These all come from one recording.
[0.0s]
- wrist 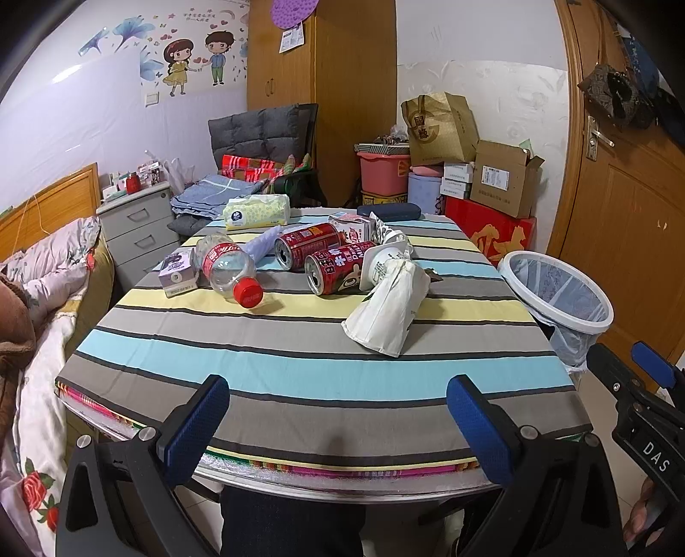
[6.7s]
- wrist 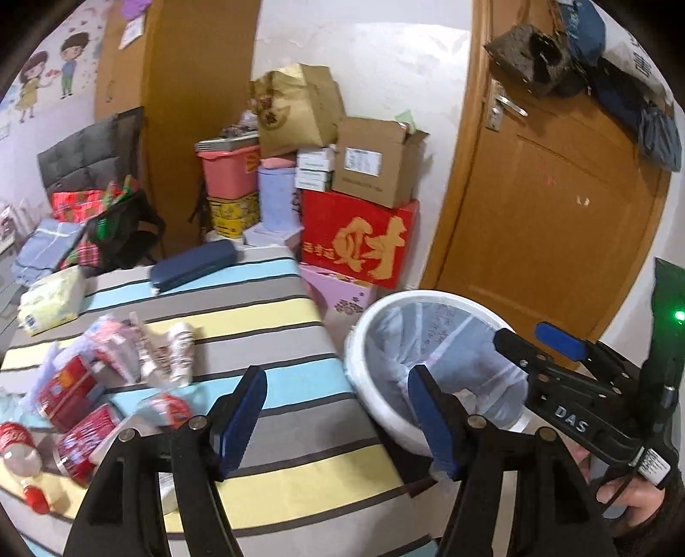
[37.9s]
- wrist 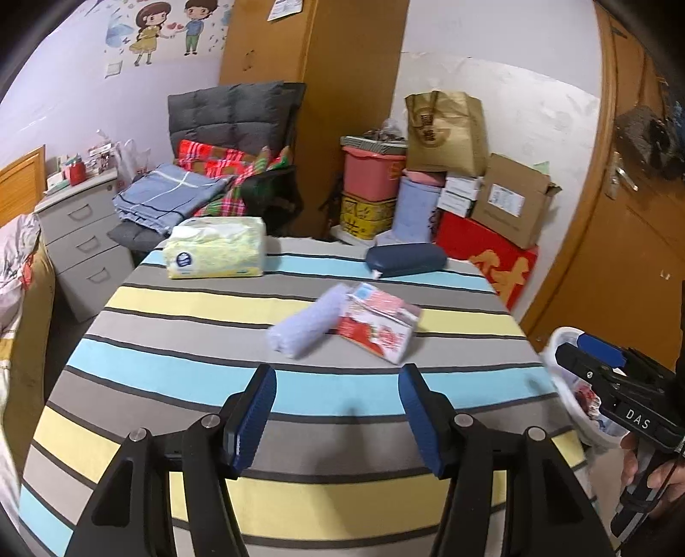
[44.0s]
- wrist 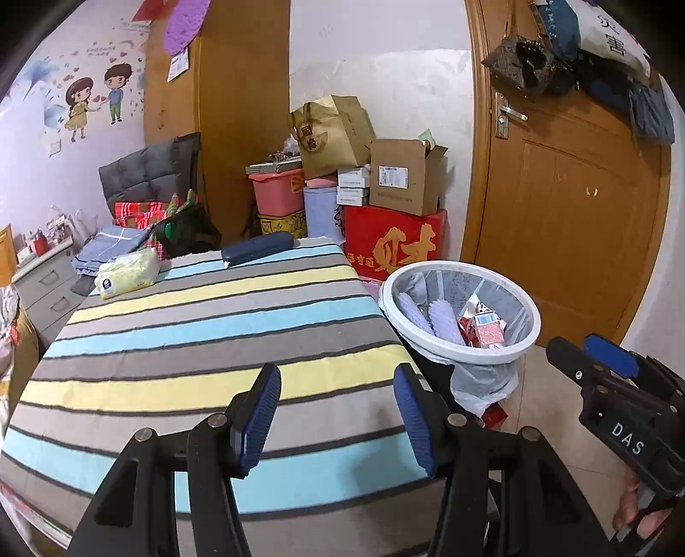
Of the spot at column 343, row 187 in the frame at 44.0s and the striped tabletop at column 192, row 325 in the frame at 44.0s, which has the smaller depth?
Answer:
The striped tabletop at column 192, row 325 in the frame at 44.0s is nearer.
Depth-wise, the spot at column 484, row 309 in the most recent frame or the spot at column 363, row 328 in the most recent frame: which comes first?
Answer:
the spot at column 363, row 328 in the most recent frame
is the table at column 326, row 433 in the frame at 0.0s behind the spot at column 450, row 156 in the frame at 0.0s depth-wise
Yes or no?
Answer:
no
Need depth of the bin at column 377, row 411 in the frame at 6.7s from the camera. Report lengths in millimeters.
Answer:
Depth: 219 mm.
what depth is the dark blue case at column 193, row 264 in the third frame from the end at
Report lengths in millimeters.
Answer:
The dark blue case at column 193, row 264 in the third frame from the end sits about 342 mm away.
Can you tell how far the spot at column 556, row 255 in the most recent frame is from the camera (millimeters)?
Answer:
Roughly 729 mm.
